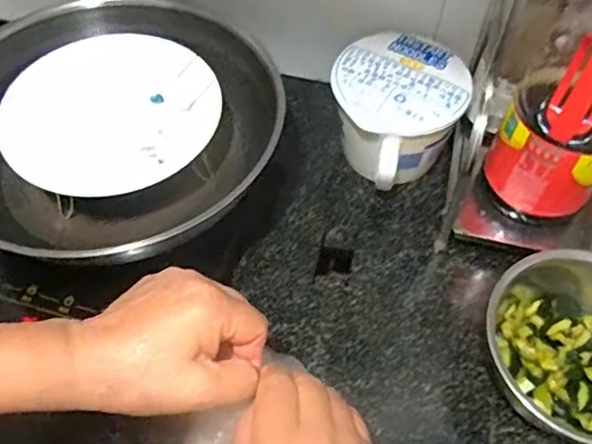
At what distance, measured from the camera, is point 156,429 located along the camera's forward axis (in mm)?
385

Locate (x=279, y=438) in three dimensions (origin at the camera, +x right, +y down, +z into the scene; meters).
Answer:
(-0.008, 0.111, 0.304)

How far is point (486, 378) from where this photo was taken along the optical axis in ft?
1.865

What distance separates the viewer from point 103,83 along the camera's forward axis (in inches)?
23.39

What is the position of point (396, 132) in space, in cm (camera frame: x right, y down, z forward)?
(10.3, -9.2, 60.9)

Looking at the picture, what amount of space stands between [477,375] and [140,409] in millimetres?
359

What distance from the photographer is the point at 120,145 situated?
556 mm

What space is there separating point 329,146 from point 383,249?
0.161m

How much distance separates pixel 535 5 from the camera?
0.584 metres

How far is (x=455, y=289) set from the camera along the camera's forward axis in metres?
0.626

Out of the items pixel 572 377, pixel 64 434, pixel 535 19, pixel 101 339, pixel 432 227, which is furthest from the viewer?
pixel 432 227

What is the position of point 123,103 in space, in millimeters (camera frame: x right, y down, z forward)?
(-168, -116, 583)

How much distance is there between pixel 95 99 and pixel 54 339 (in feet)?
1.068

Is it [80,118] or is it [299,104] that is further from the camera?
[299,104]

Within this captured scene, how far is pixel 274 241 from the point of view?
64.9 centimetres

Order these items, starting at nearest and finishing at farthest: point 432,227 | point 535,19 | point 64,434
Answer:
1. point 64,434
2. point 535,19
3. point 432,227

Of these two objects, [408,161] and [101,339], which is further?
[408,161]

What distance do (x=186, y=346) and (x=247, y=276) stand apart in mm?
298

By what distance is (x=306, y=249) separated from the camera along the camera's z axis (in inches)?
25.44

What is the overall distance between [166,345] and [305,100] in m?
0.521

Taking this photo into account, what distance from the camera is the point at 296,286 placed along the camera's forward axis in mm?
617

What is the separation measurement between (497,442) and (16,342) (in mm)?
418
